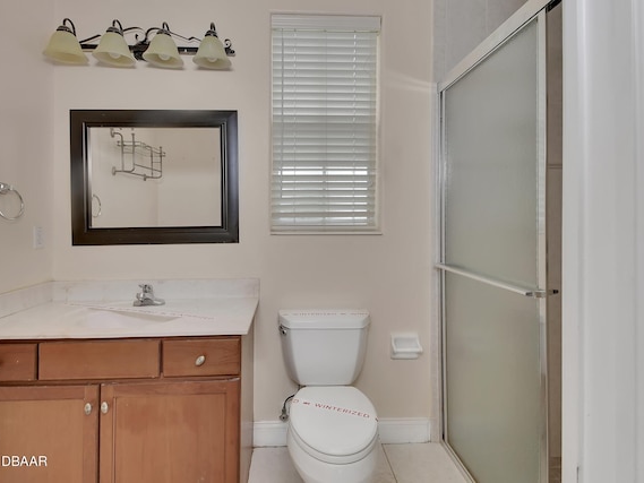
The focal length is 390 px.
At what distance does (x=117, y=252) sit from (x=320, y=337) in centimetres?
113

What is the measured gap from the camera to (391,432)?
2.07 m

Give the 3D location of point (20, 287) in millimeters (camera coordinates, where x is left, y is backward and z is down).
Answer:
(1345, -1729, 207)

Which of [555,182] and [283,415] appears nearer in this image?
[555,182]

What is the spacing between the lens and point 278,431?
6.69 ft

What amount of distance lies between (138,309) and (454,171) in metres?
1.65

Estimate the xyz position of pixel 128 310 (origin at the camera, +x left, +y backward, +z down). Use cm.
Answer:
(90, -180, 32)

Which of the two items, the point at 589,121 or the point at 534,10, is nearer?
the point at 589,121

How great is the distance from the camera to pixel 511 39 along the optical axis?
1.44m

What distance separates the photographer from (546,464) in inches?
50.2

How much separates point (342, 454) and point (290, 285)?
2.95 feet

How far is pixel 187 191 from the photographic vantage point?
199cm

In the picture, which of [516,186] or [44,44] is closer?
[516,186]

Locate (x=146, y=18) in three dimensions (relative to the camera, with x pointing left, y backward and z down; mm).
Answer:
(889, -1967, -1129)

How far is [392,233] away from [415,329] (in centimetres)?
53

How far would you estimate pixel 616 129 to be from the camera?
14.1 inches

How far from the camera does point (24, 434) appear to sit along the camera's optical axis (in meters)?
1.36

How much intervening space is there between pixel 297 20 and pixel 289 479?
2230 millimetres

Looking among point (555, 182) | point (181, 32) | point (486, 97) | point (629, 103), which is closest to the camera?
point (629, 103)

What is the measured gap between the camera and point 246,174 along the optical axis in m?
2.02

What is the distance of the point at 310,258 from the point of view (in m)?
2.05

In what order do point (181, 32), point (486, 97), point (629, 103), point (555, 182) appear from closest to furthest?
1. point (629, 103)
2. point (555, 182)
3. point (486, 97)
4. point (181, 32)

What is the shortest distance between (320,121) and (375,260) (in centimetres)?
78
